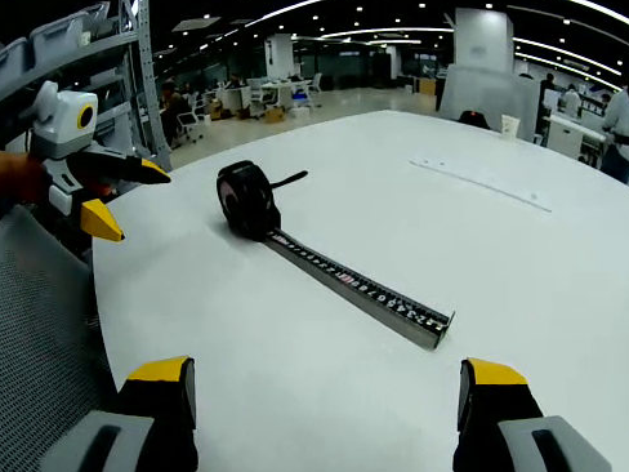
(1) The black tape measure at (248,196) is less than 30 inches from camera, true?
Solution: Yep
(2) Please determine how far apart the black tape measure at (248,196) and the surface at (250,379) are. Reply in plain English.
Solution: 7.7 inches
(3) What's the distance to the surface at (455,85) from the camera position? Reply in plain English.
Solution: It's roughly 39.1 inches from the lens.
